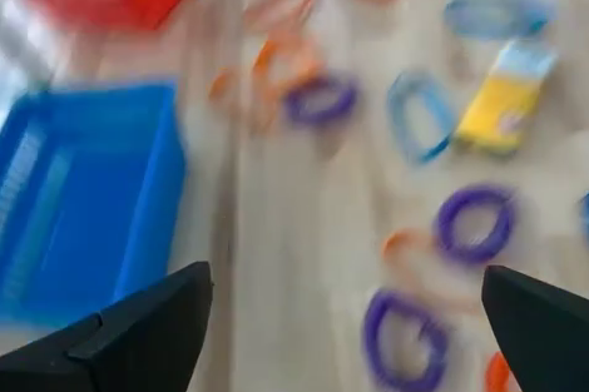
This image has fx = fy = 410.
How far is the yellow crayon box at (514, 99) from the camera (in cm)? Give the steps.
Real size ≈ 3.8 cm
Edges: (483, 82), (533, 110)
Apparent size = sqrt((533 - 483)^2 + (110 - 82)^2) = 57 px
Depth = focal length * real size / apparent size = 410 * 3.8 / 57 = 27.3 cm
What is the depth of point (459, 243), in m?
0.227
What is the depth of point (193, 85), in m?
0.333
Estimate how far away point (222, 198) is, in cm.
27.6
